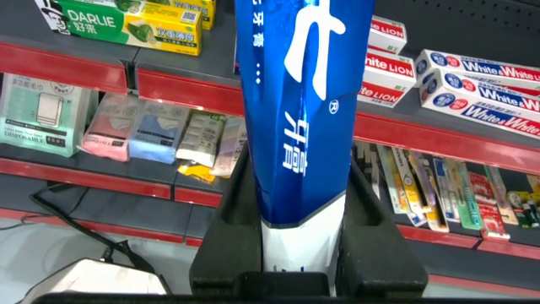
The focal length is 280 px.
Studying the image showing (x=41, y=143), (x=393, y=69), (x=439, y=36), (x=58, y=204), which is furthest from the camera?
(x=58, y=204)

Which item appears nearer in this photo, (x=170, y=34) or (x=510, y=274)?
(x=170, y=34)

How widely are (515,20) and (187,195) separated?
0.81 metres

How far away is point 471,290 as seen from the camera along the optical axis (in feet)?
3.52

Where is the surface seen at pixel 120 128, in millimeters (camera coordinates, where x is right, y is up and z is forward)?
(-366, 69, 714)

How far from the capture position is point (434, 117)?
15.38 inches

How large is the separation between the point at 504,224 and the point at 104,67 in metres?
1.04

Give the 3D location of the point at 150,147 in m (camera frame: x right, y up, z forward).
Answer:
(-0.286, 0.021, 0.708)

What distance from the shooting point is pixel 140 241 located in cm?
108.1

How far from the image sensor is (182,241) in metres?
1.03

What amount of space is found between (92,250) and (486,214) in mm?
1296

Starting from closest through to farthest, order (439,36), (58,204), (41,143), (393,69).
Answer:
1. (393,69)
2. (439,36)
3. (41,143)
4. (58,204)

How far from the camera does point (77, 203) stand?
101.5cm

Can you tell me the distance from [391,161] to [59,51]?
798mm

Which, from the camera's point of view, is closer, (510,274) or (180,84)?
(180,84)

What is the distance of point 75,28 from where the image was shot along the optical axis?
35.1 centimetres

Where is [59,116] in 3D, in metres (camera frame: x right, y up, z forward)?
(-0.486, 0.093, 0.668)

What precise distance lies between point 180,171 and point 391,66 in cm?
56.5

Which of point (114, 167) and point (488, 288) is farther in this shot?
point (488, 288)

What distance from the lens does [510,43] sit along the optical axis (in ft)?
1.80

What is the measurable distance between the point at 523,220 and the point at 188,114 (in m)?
1.01

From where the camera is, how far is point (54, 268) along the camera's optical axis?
39.03 inches

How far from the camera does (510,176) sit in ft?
2.88
